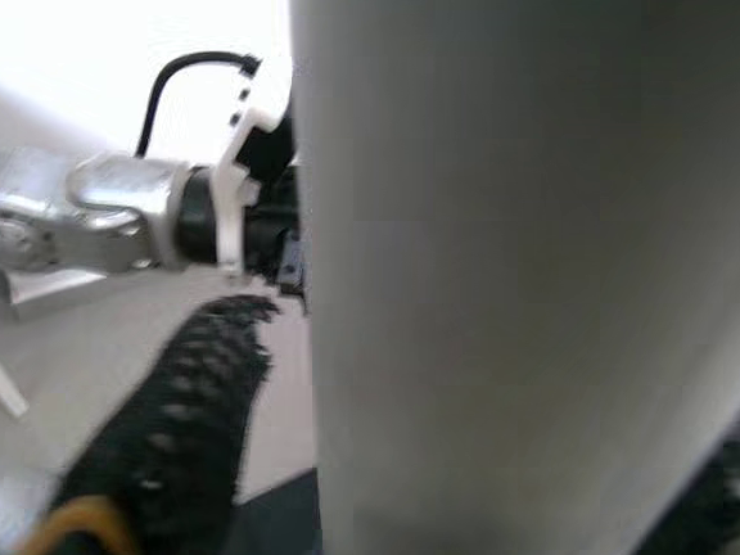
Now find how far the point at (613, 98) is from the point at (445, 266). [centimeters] about 2.2 cm
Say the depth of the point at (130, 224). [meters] about 0.214 m
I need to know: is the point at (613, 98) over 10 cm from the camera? no
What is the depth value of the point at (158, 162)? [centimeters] about 22.0 cm
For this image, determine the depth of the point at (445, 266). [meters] about 0.055 m
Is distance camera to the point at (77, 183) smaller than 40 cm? yes
